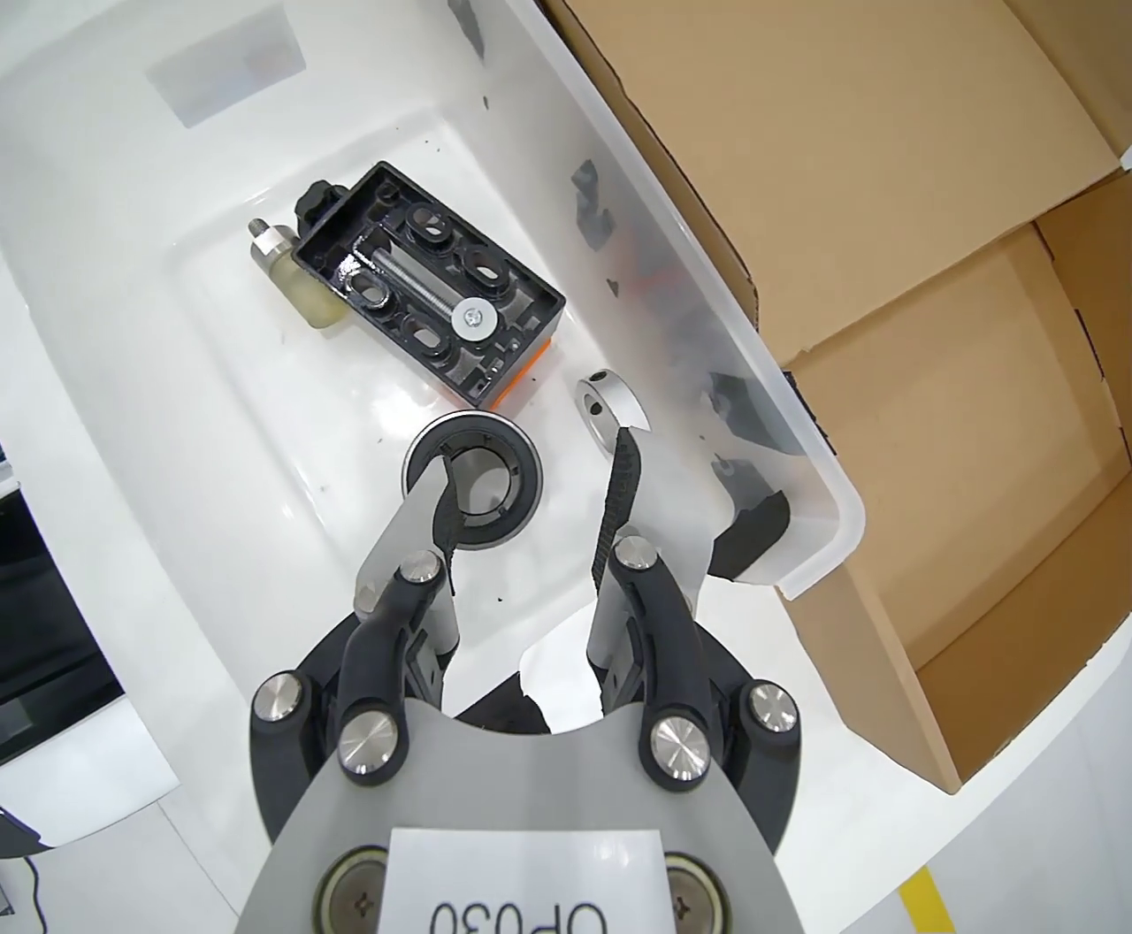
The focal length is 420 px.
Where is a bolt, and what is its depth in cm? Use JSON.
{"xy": [292, 269], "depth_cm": 19.7}
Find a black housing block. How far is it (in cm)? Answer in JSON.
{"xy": [431, 304], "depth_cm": 18.4}
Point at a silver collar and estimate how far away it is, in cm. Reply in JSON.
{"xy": [609, 406], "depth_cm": 18.1}
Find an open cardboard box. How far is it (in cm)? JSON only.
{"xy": [884, 221], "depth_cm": 18.0}
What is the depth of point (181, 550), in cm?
21.0
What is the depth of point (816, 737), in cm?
23.1
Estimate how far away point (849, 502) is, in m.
0.137
